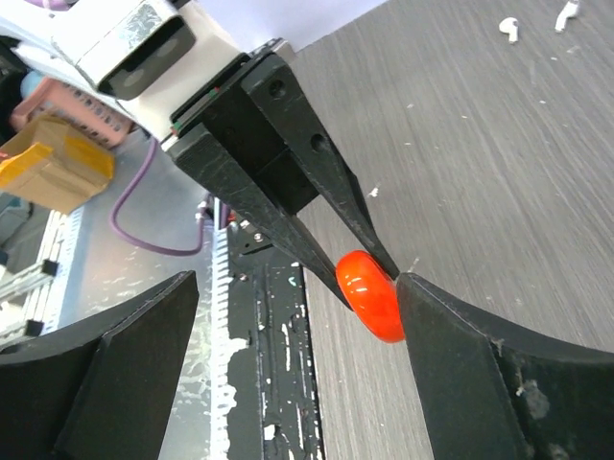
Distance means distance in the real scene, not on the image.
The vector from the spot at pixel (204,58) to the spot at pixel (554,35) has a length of 40.6 cm.
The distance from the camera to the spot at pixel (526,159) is 35.6 cm.
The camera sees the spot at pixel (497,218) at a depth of 34.7 cm.
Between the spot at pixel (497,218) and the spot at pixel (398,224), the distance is 9.3 cm.
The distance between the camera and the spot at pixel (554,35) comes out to 39.5 cm.
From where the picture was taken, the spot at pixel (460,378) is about 9.1 cm away.
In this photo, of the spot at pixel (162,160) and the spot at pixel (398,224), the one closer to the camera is the spot at pixel (398,224).
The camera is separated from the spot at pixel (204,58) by 17.0 cm.
